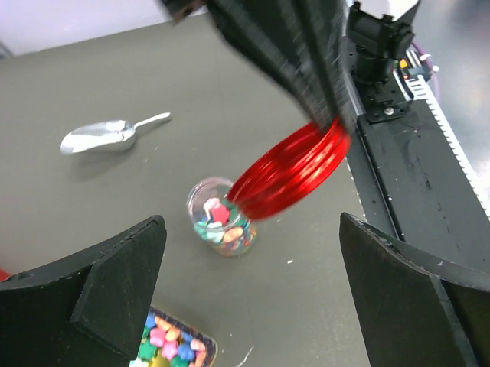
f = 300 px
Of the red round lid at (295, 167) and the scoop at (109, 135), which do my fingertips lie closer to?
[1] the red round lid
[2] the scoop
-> 1
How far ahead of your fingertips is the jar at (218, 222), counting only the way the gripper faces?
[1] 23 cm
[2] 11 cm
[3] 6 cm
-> 2
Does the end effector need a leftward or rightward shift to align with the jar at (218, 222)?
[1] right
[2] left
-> 2
